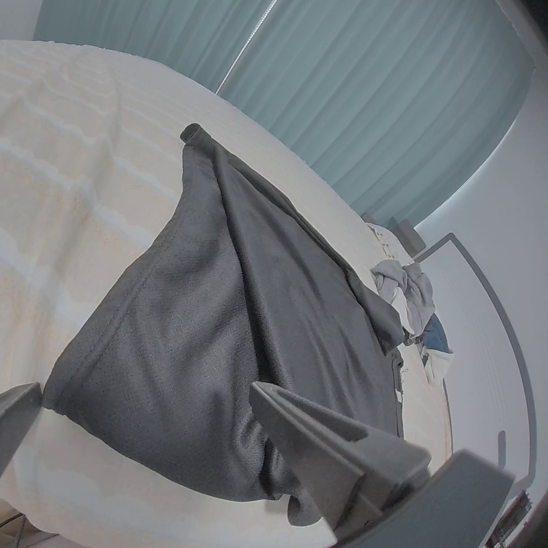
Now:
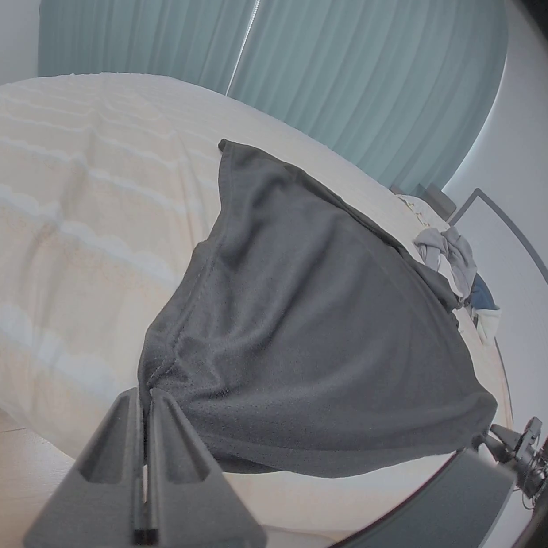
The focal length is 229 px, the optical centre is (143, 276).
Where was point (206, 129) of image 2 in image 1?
[162, 115]
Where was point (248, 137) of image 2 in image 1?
[213, 131]
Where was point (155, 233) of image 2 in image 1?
[20, 209]
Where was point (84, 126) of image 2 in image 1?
[19, 92]
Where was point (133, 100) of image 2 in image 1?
[96, 75]
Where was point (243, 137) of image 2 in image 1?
[204, 130]
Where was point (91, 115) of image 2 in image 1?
[35, 82]
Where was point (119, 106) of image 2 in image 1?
[75, 77]
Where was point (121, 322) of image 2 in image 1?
out of view
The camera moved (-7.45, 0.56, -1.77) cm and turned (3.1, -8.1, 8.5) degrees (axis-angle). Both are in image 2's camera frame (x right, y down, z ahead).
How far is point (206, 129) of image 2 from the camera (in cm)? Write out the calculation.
Match in image 1: (162, 115)
Lens distortion: too large to triangulate
Depth by eye ~ 37.3 cm
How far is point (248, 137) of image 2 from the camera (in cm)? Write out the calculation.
Match in image 1: (213, 131)
Lens distortion: too large to triangulate
Depth by eye ~ 42.5 cm
